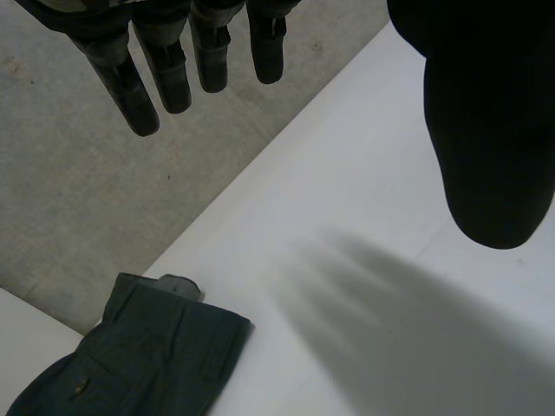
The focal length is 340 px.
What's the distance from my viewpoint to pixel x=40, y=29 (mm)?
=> 571mm
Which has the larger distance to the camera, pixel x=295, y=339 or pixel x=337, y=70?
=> pixel x=337, y=70
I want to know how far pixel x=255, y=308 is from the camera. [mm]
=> 327mm
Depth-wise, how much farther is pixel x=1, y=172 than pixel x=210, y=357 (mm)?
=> 320mm
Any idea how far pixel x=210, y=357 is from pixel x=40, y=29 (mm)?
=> 624mm
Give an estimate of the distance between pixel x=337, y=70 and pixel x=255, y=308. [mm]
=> 619mm
